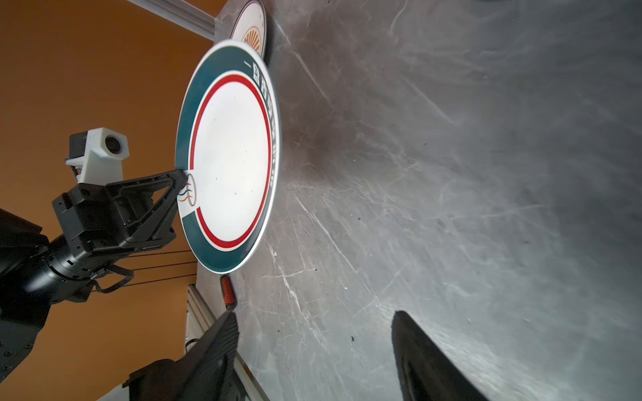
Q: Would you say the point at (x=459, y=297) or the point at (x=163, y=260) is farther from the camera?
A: The point at (x=163, y=260).
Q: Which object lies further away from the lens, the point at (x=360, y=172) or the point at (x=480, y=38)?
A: The point at (x=360, y=172).
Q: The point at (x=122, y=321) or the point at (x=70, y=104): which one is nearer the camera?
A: The point at (x=70, y=104).
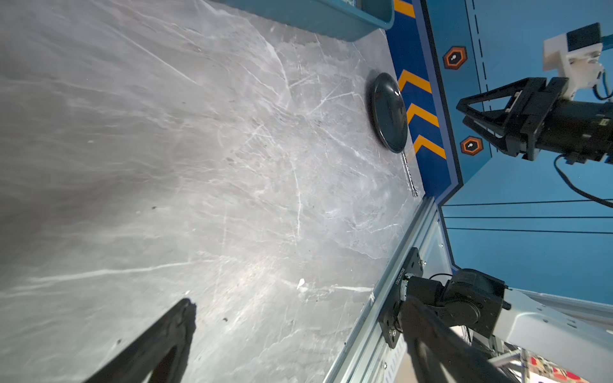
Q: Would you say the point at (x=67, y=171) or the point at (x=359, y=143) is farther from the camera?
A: The point at (x=359, y=143).
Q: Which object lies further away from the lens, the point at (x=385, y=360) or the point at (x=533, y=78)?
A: The point at (x=385, y=360).
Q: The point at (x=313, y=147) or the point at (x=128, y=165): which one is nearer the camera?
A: The point at (x=128, y=165).
